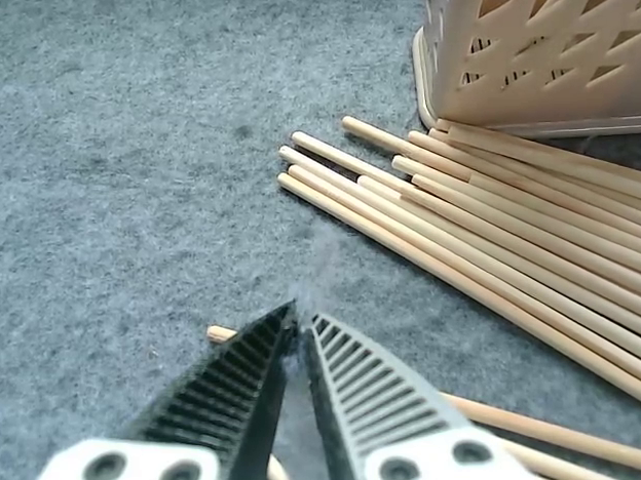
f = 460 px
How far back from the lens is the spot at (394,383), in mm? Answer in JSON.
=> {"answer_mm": 98}
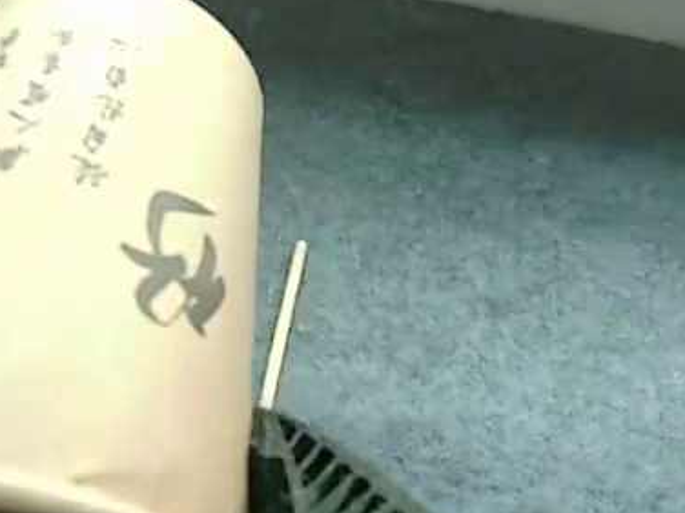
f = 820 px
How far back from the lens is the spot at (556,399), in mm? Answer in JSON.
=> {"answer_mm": 352}
